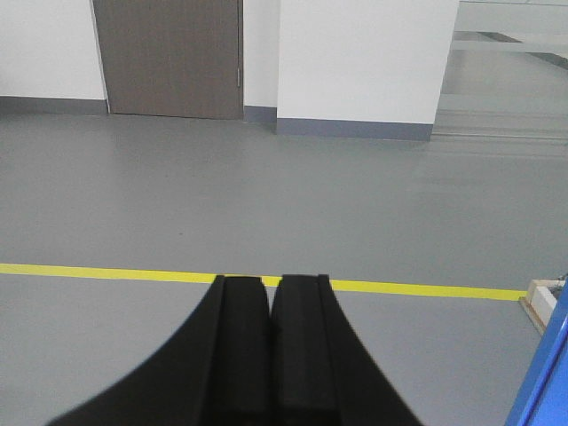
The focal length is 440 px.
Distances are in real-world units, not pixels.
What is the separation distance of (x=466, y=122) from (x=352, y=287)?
1.75 metres

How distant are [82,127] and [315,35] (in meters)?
1.52

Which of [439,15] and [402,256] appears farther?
[439,15]

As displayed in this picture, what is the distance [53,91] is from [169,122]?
796mm

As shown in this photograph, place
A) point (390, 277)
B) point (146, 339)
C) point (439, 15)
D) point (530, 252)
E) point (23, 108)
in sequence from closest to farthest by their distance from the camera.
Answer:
1. point (146, 339)
2. point (390, 277)
3. point (530, 252)
4. point (439, 15)
5. point (23, 108)

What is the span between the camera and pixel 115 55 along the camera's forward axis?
2784 mm

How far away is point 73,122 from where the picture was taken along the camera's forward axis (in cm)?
280.9

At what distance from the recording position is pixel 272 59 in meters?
2.73

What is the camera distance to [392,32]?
94.56 inches

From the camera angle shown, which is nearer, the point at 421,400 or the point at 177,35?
the point at 421,400

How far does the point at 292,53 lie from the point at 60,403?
2022mm

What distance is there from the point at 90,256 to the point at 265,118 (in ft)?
5.27

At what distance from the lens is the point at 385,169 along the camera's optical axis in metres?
2.28

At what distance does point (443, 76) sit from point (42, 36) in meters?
2.45

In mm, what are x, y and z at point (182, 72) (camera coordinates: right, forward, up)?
(-578, 2814, 778)

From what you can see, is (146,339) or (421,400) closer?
(421,400)

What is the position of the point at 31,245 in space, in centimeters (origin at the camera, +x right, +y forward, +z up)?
(-89.5, 164.3, -19.1)

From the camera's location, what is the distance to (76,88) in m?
2.89

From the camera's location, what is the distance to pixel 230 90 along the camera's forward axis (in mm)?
2844

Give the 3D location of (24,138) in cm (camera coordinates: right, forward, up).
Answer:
(-144.5, 257.6, 32.6)

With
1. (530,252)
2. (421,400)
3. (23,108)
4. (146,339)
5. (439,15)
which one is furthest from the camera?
(23,108)

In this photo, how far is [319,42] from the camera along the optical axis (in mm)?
2449

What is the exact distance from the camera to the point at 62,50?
2.78 m
